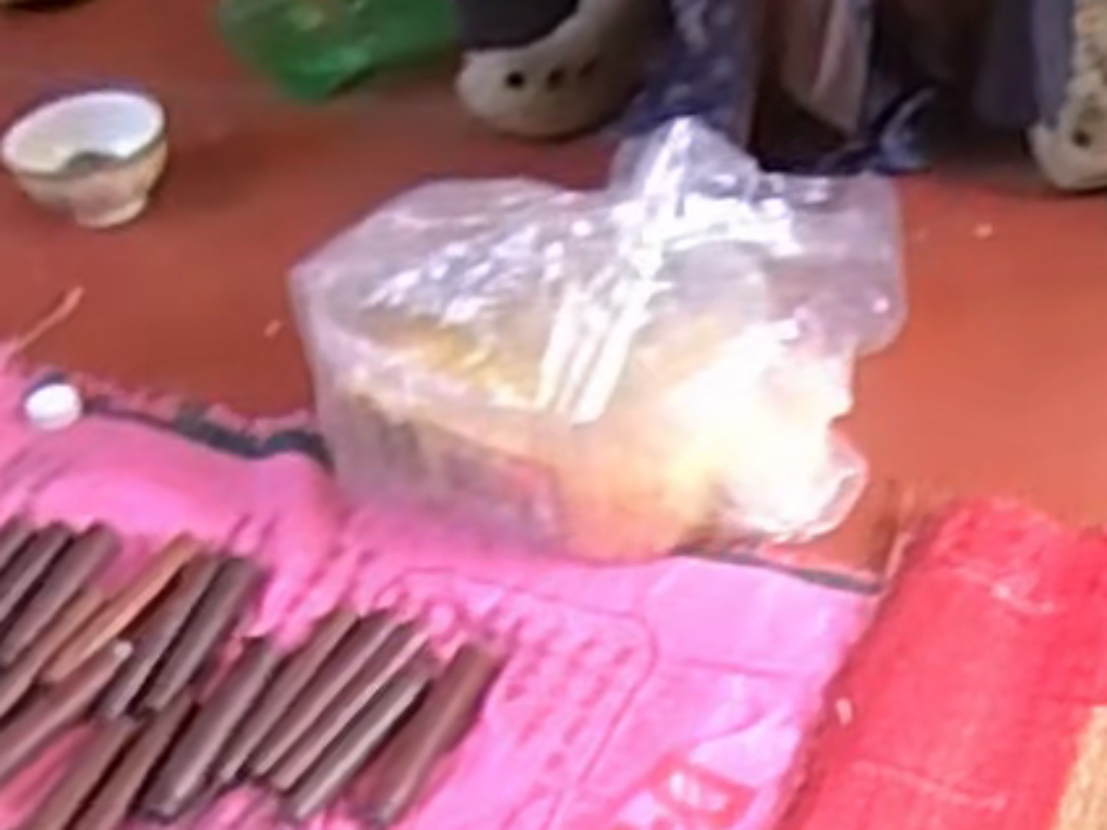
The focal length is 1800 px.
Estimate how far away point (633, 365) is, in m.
0.886
